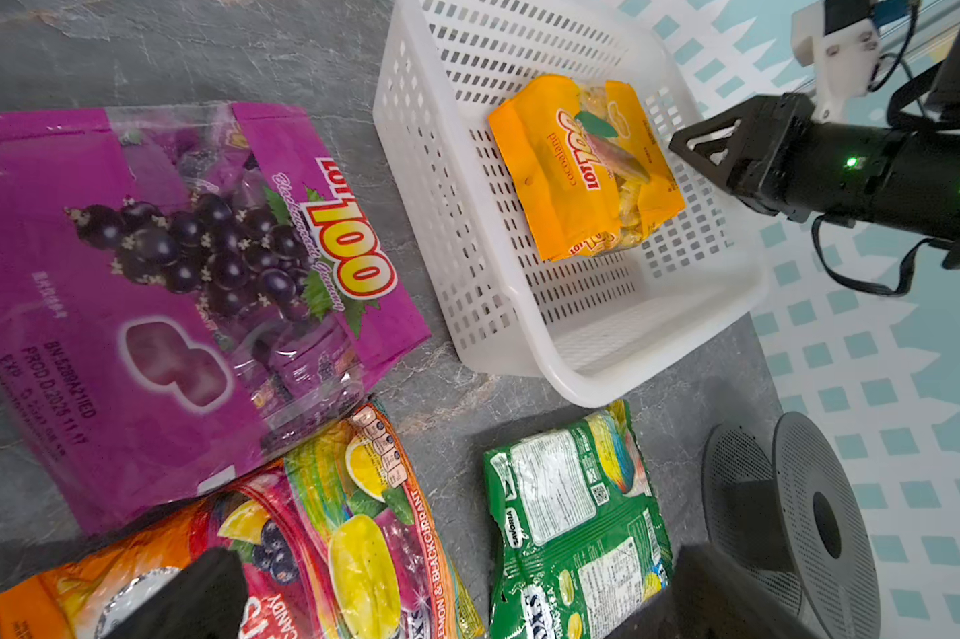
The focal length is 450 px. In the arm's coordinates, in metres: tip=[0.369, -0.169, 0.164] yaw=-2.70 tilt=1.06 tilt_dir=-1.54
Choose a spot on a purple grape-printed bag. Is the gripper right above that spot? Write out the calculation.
Purple grape-printed bag: at (150, 276)
Spot straight below the gripper: (276, 565)
Offset right in the image ≈ -0.071 m
Offset up in the image ≈ 0.089 m
Image right, in the arm's axes = (cos(yaw), sin(yaw)) = (cos(-2.70), sin(-2.70)) = (-0.904, -0.427)
Image up, in the arm's axes = (-sin(yaw), cos(yaw)) = (0.427, -0.904)
Move = offset right × image right + offset up × image up = -0.071 × (-0.904, -0.427) + 0.089 × (0.427, -0.904) = (0.102, -0.050) m
New position = tip + move = (0.369, -0.169) + (0.102, -0.050) = (0.471, -0.219) m
Length of the move = √(0.102² + (-0.050)²) = 0.114 m
Lined up (within 0.02 m)? 0.114 ≥ 0.02, so no
